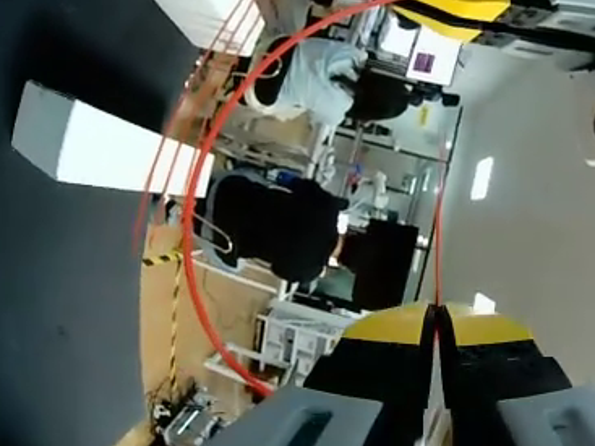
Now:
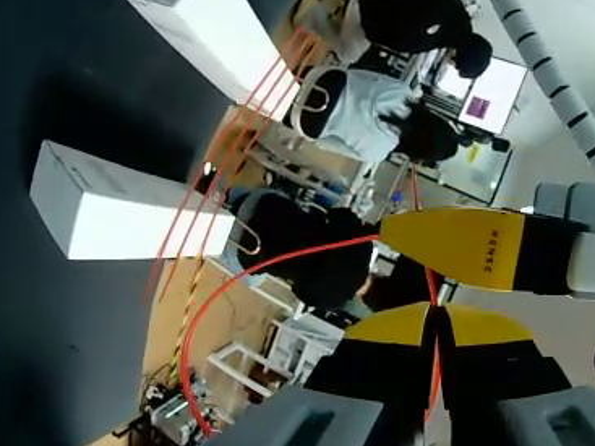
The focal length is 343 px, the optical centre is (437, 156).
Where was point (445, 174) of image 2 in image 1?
[399, 140]
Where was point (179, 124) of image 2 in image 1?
[151, 71]
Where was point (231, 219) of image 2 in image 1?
[209, 157]
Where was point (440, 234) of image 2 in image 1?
out of view
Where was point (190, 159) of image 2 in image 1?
[163, 110]
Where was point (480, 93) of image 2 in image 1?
[424, 48]
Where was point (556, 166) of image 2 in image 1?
[508, 113]
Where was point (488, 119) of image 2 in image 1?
[435, 72]
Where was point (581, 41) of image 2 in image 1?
out of view
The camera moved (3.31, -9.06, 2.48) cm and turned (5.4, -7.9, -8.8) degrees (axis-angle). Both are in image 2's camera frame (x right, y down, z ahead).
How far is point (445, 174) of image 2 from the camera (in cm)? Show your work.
Match in image 1: (399, 140)
Lens distortion: small
Without the rotation = (399, 140) rotated by (-5.4, 7.9, 8.8) degrees = (447, 170)
Parallax in y = 170 − 174 = -4 px, too small to triangulate
Estimated depth ≈ 608.9 cm
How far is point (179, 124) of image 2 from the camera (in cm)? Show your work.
Match in image 1: (151, 71)
Lens distortion: too large to triangulate
Estimated depth ≈ 36.3 cm
